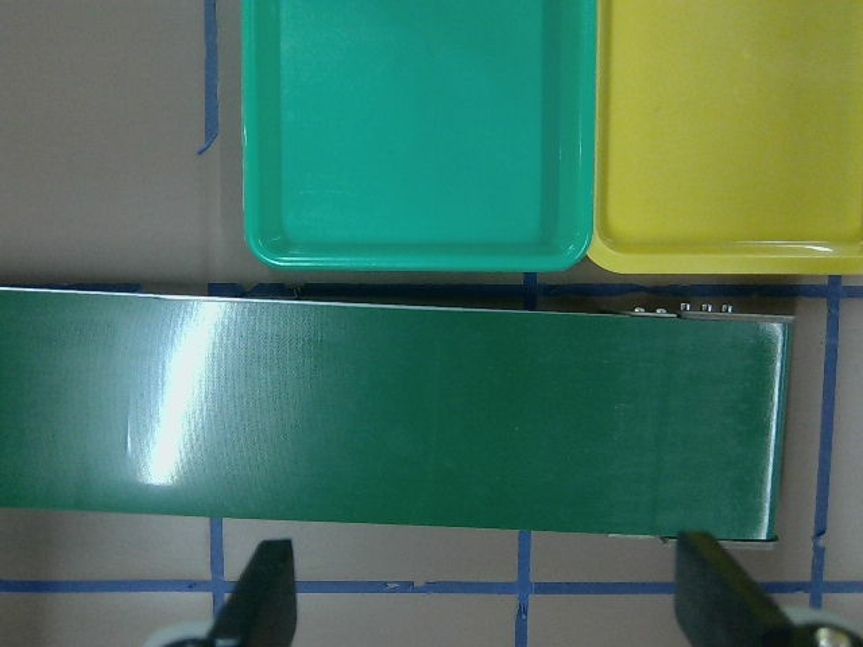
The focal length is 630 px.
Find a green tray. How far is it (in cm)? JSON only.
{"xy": [421, 128], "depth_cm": 46.9}
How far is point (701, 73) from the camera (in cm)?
46.7
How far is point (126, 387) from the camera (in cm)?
41.7
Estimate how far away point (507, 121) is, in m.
0.468
